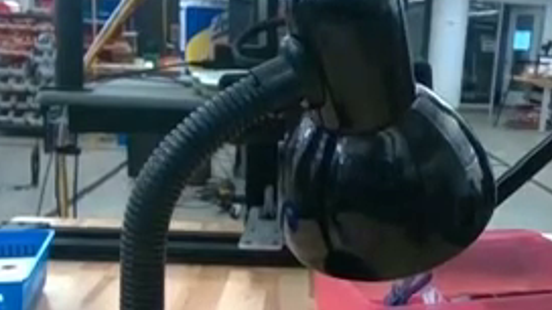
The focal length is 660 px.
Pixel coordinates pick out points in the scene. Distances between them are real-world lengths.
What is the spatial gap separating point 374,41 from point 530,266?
0.443 meters

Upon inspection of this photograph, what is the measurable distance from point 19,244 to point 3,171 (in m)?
2.908

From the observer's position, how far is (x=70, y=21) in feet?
3.720

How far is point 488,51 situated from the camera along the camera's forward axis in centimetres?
420.1

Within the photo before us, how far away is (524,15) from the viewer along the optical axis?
13.561 ft

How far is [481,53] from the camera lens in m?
4.209

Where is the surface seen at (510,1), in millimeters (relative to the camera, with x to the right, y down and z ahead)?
(1475, -964, 4124)

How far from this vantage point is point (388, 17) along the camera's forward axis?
32.4 cm

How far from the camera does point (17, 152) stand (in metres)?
3.755

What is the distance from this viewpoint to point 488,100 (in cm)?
405.8

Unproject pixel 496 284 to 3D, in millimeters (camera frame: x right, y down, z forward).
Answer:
(237, 139, 676)

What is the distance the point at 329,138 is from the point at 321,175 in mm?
21

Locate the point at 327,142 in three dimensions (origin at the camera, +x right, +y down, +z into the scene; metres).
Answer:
(0.029, -0.006, 0.360)

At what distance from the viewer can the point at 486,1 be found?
13.565 feet

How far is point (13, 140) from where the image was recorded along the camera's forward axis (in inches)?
155.95
